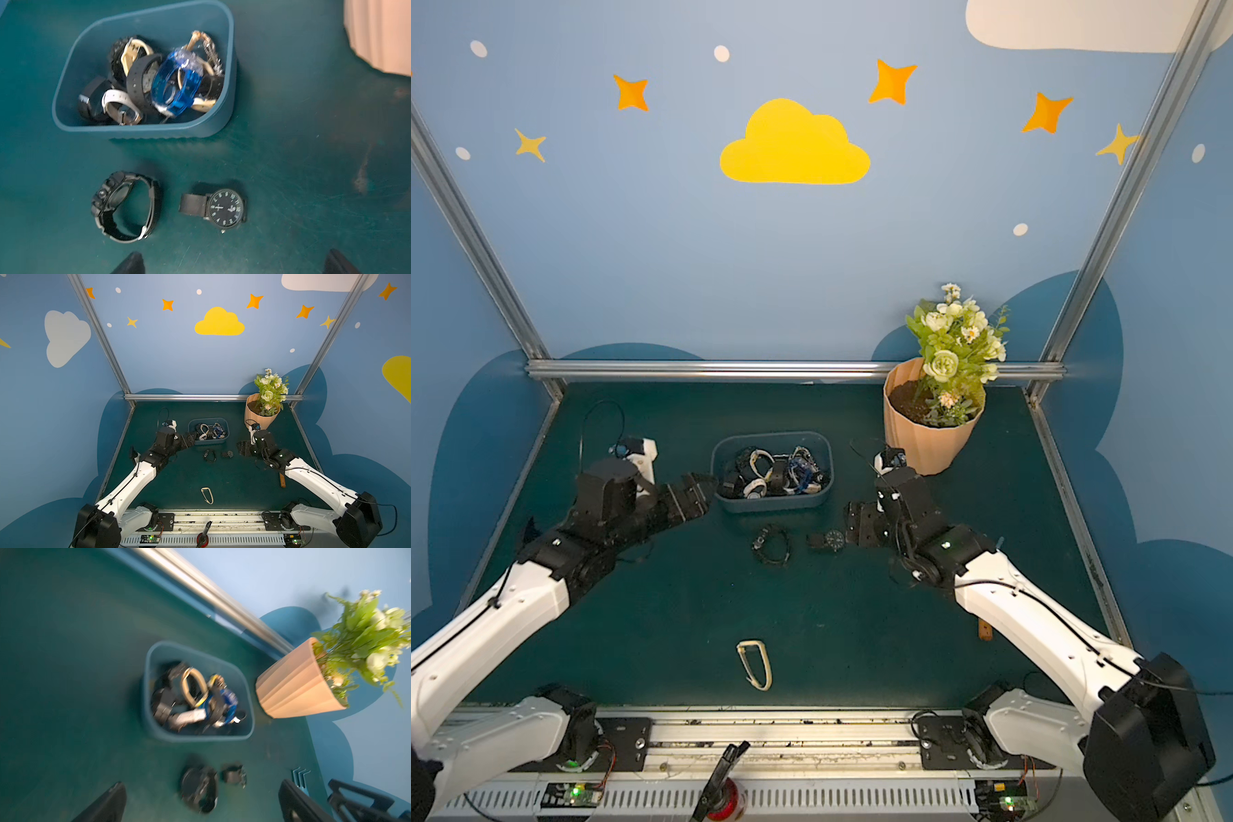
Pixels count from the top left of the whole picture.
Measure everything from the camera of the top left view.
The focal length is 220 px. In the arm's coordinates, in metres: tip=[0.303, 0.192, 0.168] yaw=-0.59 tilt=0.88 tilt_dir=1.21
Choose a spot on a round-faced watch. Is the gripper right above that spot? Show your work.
Round-faced watch: at (225, 208)
Spot straight below the gripper: (267, 253)
Gap right in the picture ≈ -0.041 m
Gap up in the picture ≈ 0.041 m
Picture right, in the arm's axes = (cos(yaw), sin(yaw)) = (cos(-0.59), sin(-0.59)) = (0.831, -0.556)
Picture up, in the arm's axes = (-sin(yaw), cos(yaw)) = (0.556, 0.831)
Move = gap right × picture right + gap up × picture up = -0.041 × (0.831, -0.556) + 0.041 × (0.556, 0.831) = (-0.011, 0.057) m
Goal = tip + move = (0.303, 0.192) + (-0.011, 0.057) = (0.292, 0.249) m
Length of the move = √((-0.011)² + 0.057²) = 0.058 m
Lined up (within 0.02 m)? 0.058 ≥ 0.02, so no
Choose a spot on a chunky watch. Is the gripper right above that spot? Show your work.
Chunky watch: at (125, 207)
Spot straight below the gripper: (267, 253)
Gap right in the picture ≈ -0.182 m
Gap up in the picture ≈ 0.047 m
Picture right, in the arm's axes = (cos(yaw), sin(yaw)) = (cos(-0.59), sin(-0.59)) = (0.831, -0.556)
Picture up, in the arm's axes = (-sin(yaw), cos(yaw)) = (0.556, 0.831)
Move = gap right × picture right + gap up × picture up = -0.182 × (0.831, -0.556) + 0.047 × (0.556, 0.831) = (-0.125, 0.140) m
Goal = tip + move = (0.303, 0.192) + (-0.125, 0.140) = (0.178, 0.332) m
Length of the move = √((-0.125)² + 0.140²) = 0.188 m
Lined up (within 0.02 m)? 0.188 ≥ 0.02, so no
